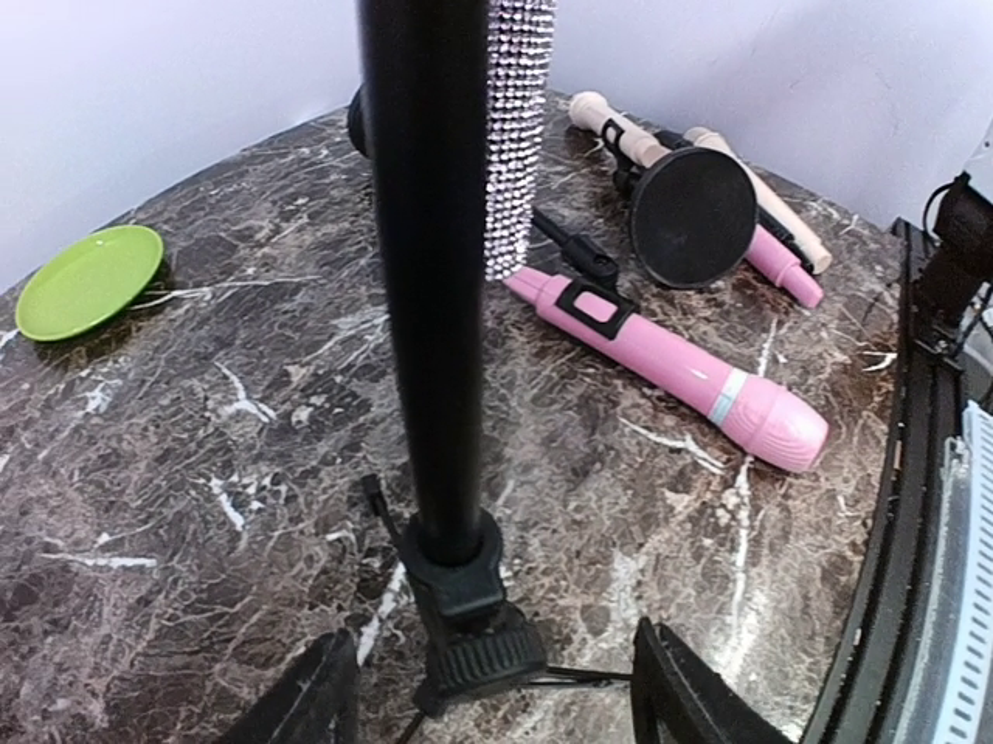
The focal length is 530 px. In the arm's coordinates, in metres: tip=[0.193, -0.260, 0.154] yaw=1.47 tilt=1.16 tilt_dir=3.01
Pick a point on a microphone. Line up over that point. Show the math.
Microphone: at (753, 409)
Where the gripper would land: (496, 656)
Offset right in the image ≈ 0.156 m
Offset up in the image ≈ 0.147 m
Image right, in the arm's axes = (cos(yaw), sin(yaw)) = (cos(1.47), sin(1.47)) = (0.101, 0.995)
Image up, in the arm's axes = (-sin(yaw), cos(yaw)) = (-0.995, 0.101)
Move = offset right * image right + offset up * image up = 0.156 * (0.101, 0.995) + 0.147 * (-0.995, 0.101) = (-0.131, 0.170) m
New position = tip + move = (0.193, -0.260) + (-0.131, 0.170) = (0.062, -0.090) m
Distance to move = sqrt((-0.131)^2 + 0.170^2) = 0.215 m
Lined up already (within 0.02 m)? 0.215 >= 0.02, so no
